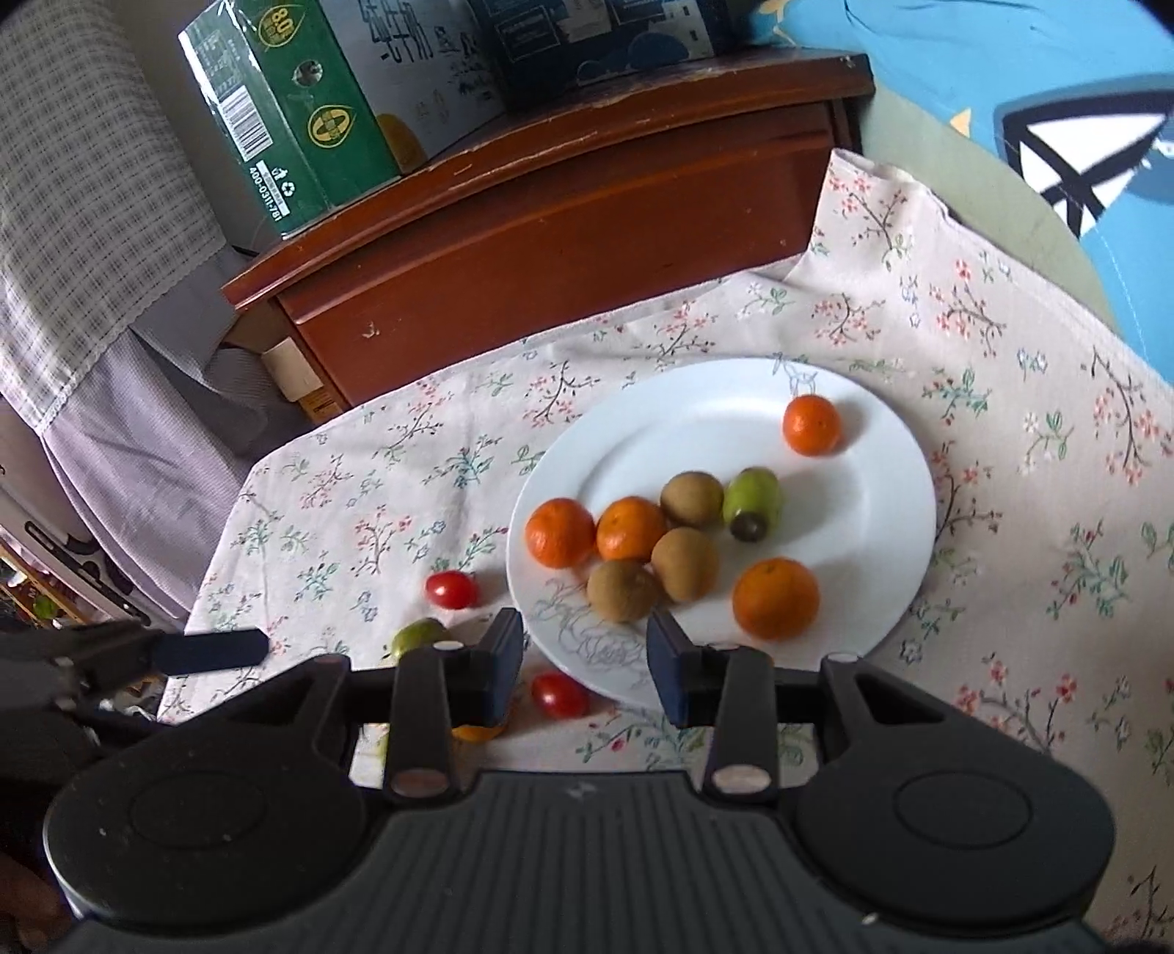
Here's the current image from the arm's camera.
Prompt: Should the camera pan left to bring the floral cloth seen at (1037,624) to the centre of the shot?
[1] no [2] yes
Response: 1

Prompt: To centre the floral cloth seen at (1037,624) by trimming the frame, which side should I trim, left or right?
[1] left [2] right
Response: 1

